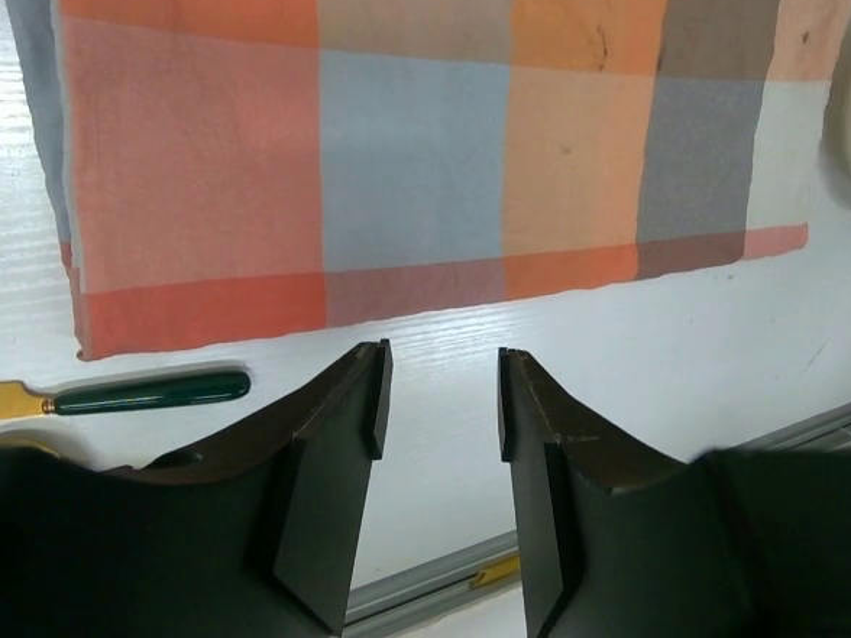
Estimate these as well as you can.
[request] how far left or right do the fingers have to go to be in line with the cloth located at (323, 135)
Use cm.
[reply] 6.0 centimeters to the left
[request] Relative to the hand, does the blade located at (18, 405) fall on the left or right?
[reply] Left
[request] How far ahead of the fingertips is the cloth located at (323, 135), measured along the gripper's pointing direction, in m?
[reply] 0.143 meters
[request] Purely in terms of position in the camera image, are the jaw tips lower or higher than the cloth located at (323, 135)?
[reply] Lower
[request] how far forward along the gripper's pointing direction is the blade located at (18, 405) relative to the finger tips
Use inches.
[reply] 1.3 inches
